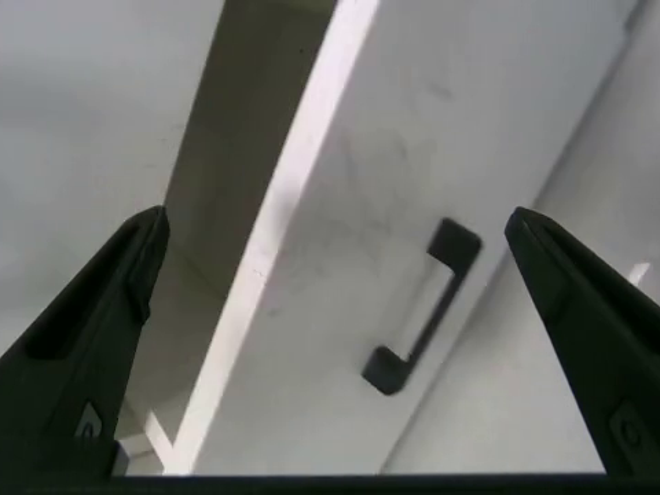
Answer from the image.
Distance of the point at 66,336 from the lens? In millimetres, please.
I'd say 82 mm.
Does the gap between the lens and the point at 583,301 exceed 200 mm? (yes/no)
no
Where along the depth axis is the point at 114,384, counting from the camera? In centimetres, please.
Roughly 8.9 cm.
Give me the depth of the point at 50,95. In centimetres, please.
The point at 50,95 sits about 17.3 cm away.
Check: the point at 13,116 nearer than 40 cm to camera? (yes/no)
yes
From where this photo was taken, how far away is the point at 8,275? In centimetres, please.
The camera is 19.2 cm from the point at 8,275.
